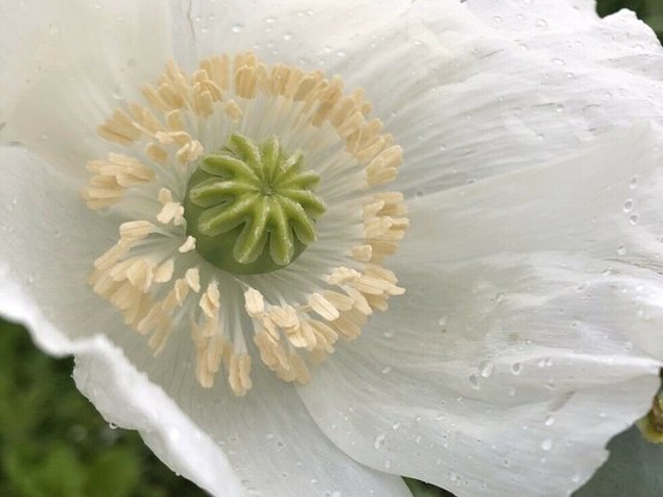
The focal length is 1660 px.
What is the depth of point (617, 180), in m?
0.20
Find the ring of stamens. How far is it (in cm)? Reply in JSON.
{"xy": [232, 297], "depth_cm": 22.7}
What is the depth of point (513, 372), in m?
0.20
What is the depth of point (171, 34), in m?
0.23
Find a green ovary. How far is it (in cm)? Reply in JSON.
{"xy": [252, 207], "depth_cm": 21.4}
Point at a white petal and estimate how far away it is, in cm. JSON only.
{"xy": [411, 24], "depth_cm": 22.4}
